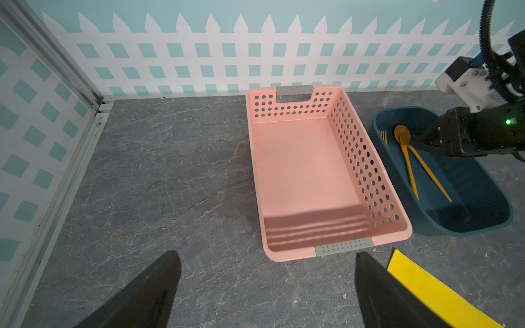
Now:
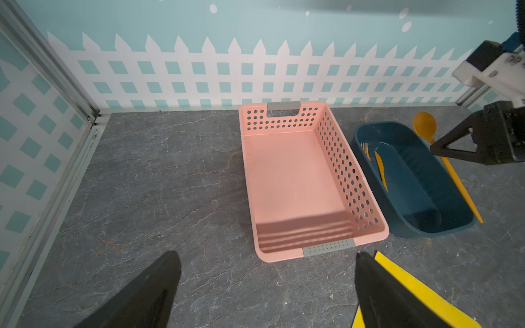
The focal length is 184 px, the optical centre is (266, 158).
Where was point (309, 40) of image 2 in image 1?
[324, 14]
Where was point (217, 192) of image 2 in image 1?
[223, 184]
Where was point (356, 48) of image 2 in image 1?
[377, 23]
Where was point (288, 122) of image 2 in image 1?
[299, 108]
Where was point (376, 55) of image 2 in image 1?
[400, 31]
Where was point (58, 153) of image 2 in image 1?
[63, 142]
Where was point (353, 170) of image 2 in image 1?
[372, 162]
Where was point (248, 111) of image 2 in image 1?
[256, 97]
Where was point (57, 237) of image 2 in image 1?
[63, 227]
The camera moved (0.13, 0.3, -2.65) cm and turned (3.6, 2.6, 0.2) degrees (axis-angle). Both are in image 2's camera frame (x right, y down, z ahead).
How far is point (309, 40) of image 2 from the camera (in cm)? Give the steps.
Same point in image 1: (324, 14)
Lens distortion: small, but non-square pixels can throw off triangulation
Depth ≈ 44.2 cm
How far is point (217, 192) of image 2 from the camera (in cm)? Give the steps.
Same point in image 1: (223, 184)
Lens distortion: small
Corrected for the turn = (223, 184) rotated by (-3.6, -2.6, -0.2) degrees = (214, 196)
Parallax in y = 196 − 192 = 4 px, too small to triangulate
Depth ≈ 37.8 cm
